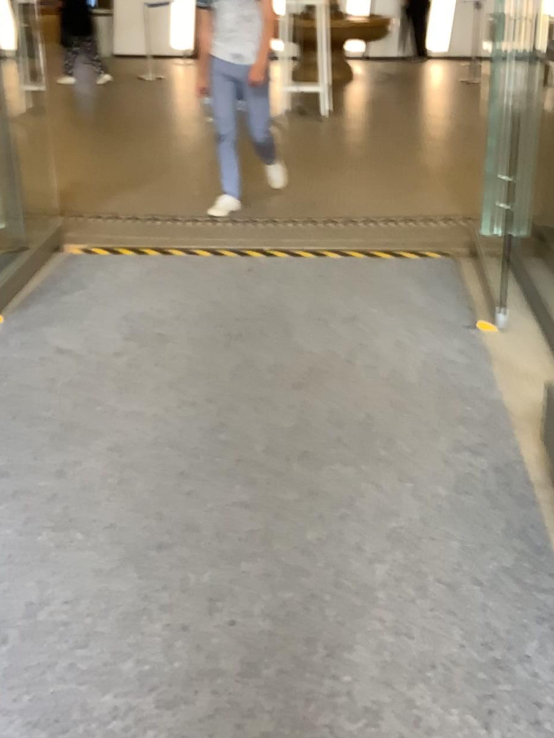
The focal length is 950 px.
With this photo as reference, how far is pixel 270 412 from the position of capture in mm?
3391

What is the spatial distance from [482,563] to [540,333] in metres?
1.71

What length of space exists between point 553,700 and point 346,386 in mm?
1689

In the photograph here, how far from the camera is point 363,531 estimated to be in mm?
2684

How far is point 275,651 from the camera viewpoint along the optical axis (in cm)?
224

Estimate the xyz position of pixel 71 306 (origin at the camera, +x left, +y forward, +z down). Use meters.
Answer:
(0.95, 4.44, -0.29)

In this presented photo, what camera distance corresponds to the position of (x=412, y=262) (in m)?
4.92

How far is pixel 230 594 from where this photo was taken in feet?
8.04

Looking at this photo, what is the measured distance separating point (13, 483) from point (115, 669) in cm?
95

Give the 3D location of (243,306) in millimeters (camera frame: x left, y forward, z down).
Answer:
(152, 4396, -290)

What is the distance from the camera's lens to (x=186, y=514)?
2.79 m

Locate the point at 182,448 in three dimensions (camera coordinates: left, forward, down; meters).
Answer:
(0.31, 3.16, 0.26)

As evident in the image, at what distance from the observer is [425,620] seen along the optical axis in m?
2.32

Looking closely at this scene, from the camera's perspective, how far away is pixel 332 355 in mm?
3855

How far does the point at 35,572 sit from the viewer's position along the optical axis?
2.55 meters
